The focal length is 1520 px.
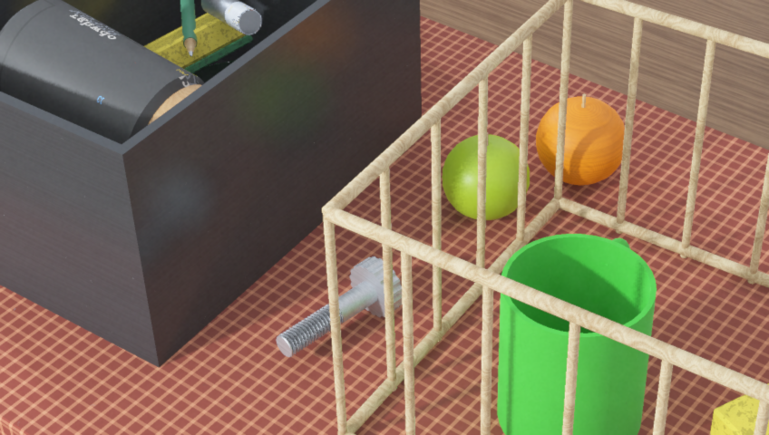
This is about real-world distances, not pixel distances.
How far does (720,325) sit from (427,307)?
19.0 centimetres

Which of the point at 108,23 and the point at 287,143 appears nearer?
the point at 287,143

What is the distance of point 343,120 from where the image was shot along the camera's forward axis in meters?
1.05

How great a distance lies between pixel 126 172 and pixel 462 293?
25.8 cm

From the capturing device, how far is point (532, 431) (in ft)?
2.91

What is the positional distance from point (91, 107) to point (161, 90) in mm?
46

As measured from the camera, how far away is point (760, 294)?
3.296 feet

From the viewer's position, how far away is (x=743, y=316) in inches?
38.91

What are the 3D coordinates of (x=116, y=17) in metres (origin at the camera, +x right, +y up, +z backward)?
(-0.196, 0.146, -1.111)

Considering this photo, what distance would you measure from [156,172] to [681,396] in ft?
1.14

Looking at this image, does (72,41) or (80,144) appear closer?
(80,144)

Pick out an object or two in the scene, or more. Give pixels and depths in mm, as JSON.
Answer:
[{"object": "mug", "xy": [543, 350], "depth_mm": 841}]

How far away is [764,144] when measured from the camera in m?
2.53

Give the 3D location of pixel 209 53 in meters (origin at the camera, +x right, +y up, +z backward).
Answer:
(-0.124, 0.116, -1.077)

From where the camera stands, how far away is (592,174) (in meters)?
1.07

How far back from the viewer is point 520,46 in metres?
2.78

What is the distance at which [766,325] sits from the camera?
981 mm

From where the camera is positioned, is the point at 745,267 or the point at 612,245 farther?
the point at 745,267
